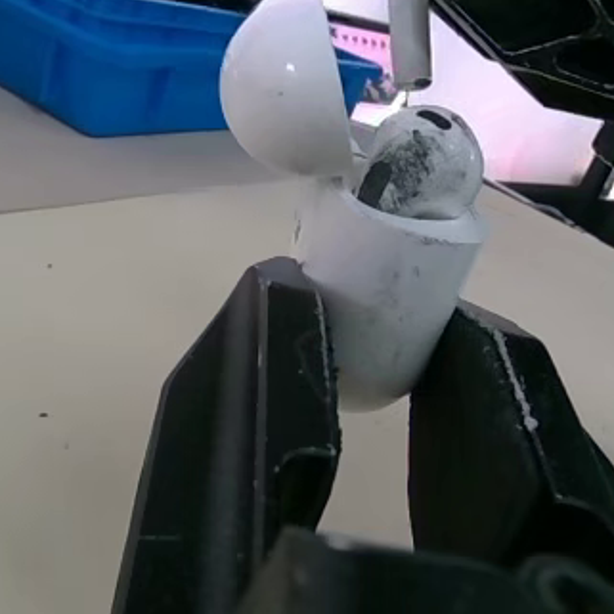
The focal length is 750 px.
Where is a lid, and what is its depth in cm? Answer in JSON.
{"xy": [284, 98], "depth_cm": 7.2}
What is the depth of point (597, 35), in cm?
9.5
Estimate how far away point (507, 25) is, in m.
0.092
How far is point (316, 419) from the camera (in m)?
0.065
